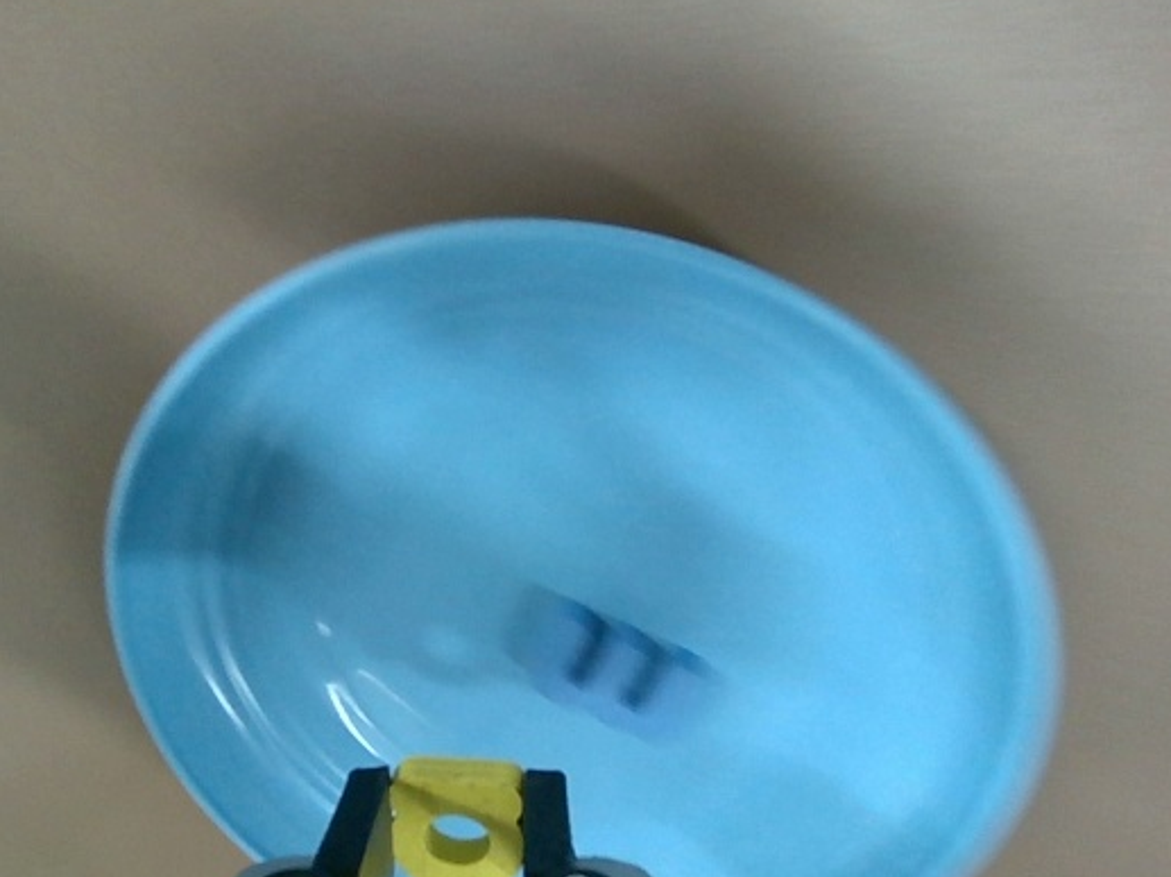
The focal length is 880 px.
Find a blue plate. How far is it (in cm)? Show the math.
Pixel: (454, 422)
Edge pixels: (116, 491), (1056, 639)
Size in the image = sqrt((1056 - 116)**2 + (639 - 491)**2) = 952 px
True size ~ 20.3 cm
Depth = focal length * true size / size in the image = 880 * 20.3 / 952 = 18.8 cm
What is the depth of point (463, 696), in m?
0.22
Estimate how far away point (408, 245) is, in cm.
15.0
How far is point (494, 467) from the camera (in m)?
0.19
